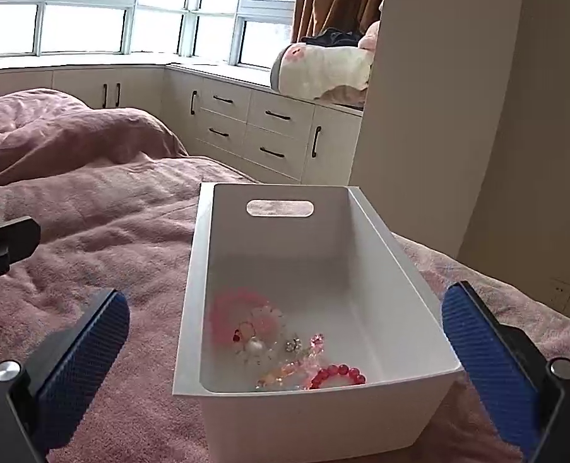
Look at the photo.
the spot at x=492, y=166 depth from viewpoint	87.2 centimetres.
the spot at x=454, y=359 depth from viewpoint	21.9 centimetres.
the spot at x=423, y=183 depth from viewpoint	99.3 centimetres.
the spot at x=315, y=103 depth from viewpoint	149.5 centimetres.
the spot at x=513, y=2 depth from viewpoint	69.0 centimetres.
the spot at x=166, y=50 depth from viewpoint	267.1 centimetres.
